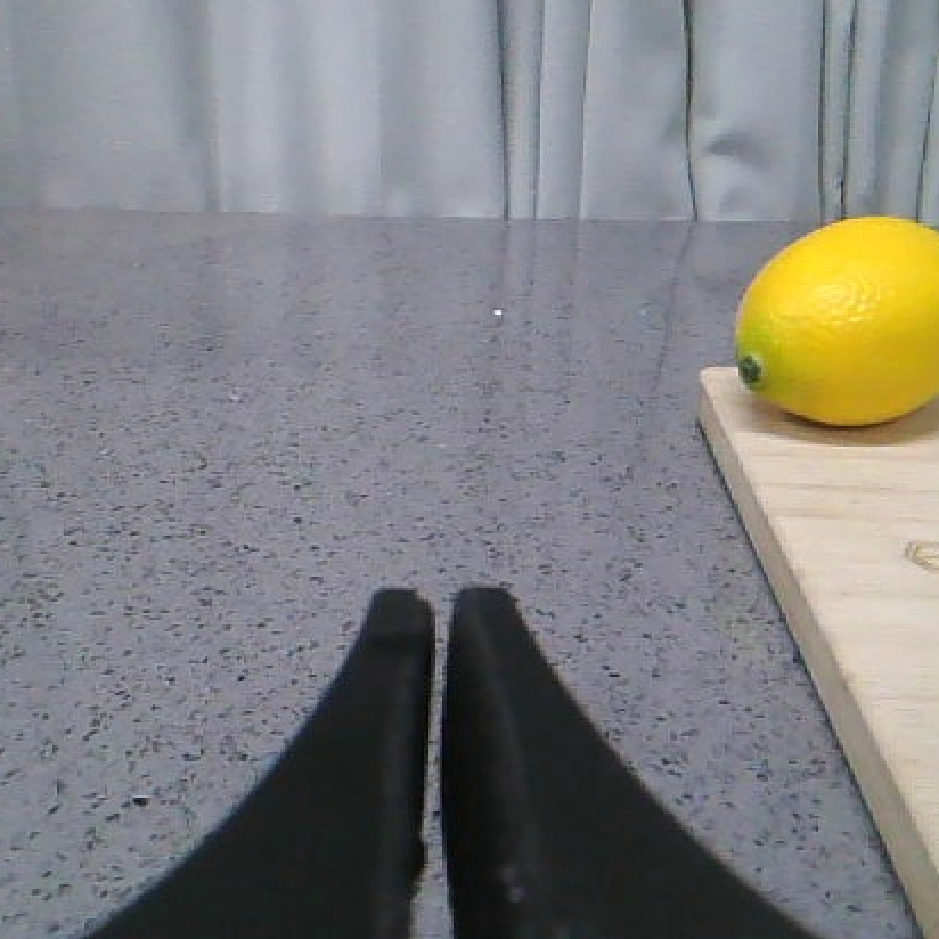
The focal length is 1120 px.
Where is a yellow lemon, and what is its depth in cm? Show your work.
Location: (860, 320)
Opposite edges: (861, 217), (861, 422)
Size in the image = 422 - 217 = 205 px
Actual size ≈ 6.8 cm
Depth = focal length × actual size / size in the image = 1120 × 6.8 / 205 = 37.2 cm
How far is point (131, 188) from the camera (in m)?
0.732
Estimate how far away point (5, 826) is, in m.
0.230
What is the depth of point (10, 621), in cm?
29.7
